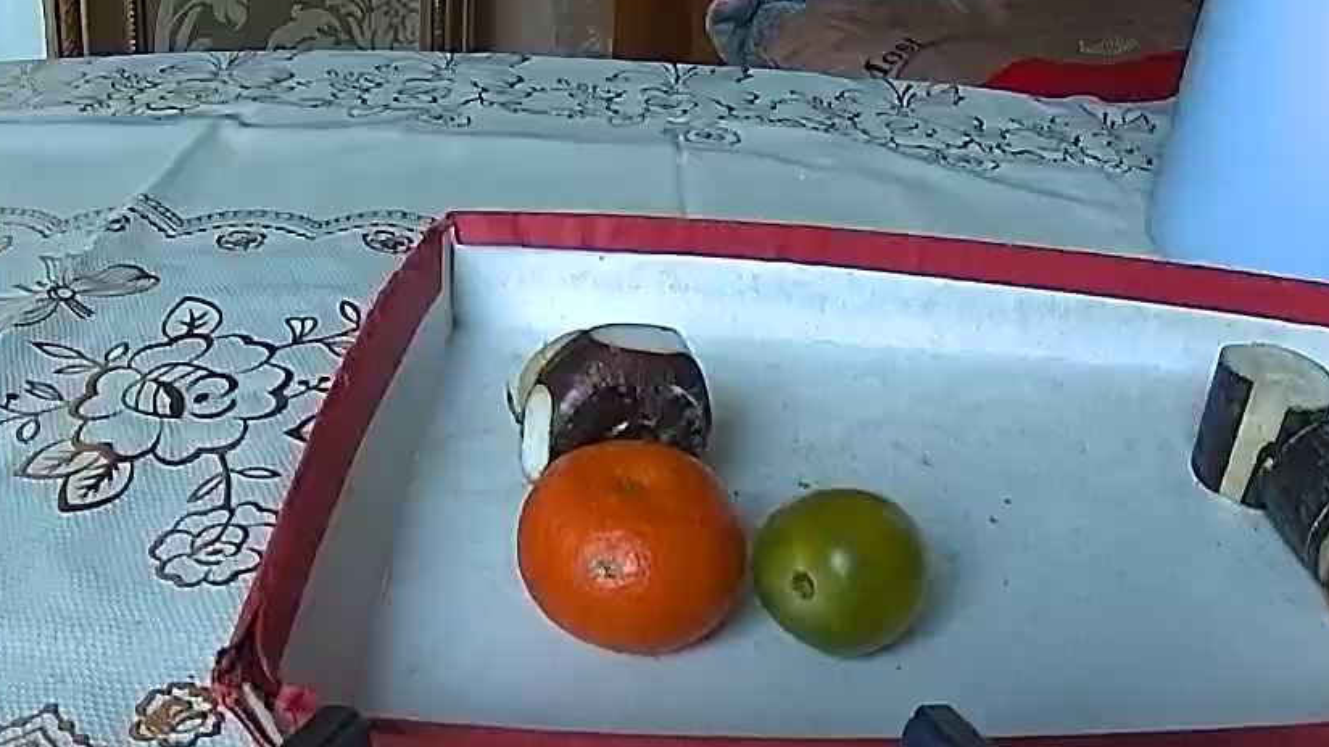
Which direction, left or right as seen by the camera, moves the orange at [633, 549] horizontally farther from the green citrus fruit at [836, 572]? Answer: left
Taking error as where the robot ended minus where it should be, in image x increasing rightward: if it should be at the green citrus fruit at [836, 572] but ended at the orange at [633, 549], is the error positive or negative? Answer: negative
